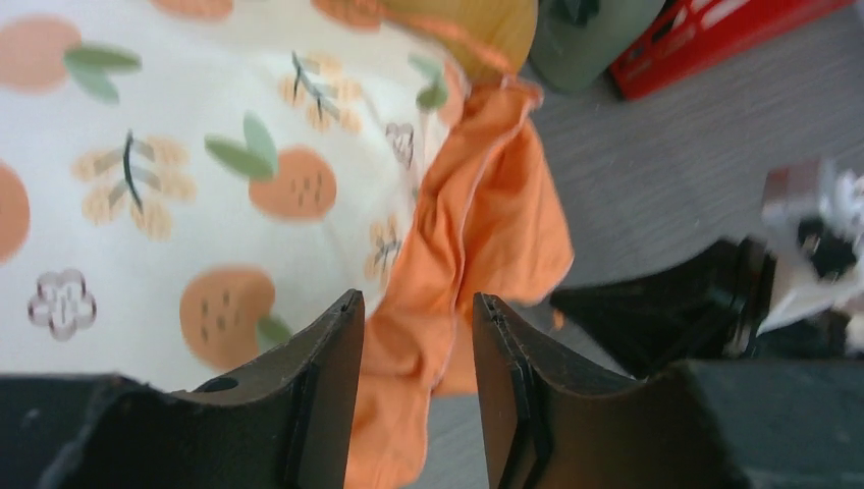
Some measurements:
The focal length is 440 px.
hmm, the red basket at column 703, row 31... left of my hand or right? Right.
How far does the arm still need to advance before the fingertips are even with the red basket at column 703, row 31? 25.5 centimeters.
